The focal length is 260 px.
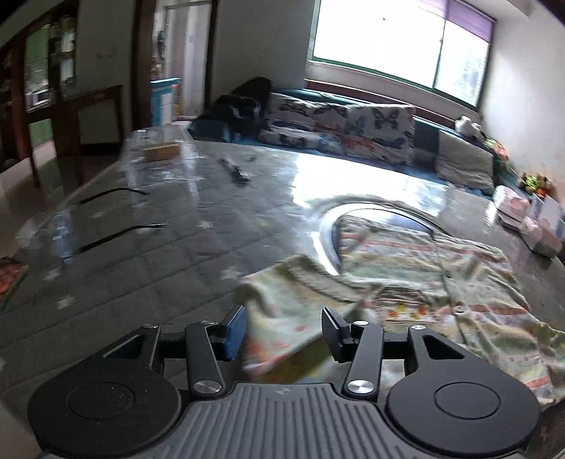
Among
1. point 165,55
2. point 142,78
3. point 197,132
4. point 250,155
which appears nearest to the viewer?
point 250,155

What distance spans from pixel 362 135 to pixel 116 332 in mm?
1951

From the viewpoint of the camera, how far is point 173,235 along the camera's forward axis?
0.326 meters

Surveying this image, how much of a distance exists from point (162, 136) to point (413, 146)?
6.508 ft

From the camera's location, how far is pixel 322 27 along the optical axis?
198.5cm

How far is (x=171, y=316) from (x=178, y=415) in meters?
0.209

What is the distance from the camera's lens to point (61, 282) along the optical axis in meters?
0.231

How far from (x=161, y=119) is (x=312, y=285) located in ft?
11.596

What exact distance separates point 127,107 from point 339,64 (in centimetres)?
219.8

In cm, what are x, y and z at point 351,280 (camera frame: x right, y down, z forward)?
(7.5, 3.6, 28.8)

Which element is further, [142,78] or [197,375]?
[142,78]

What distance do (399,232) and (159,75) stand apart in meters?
4.216

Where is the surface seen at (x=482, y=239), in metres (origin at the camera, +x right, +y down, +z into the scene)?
(0.411, -0.019, 0.432)

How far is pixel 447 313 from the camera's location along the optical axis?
272 mm

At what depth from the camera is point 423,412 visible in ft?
0.145

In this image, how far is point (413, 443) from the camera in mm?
38

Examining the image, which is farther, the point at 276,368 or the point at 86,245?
the point at 86,245

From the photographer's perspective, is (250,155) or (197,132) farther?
(197,132)

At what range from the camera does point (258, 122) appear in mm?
1738

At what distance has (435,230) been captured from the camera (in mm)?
429

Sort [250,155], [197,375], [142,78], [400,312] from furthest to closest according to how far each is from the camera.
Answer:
[142,78], [250,155], [400,312], [197,375]

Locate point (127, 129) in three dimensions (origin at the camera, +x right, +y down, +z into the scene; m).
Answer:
(-1.596, -1.210, 2.112)

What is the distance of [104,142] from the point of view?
2147 mm
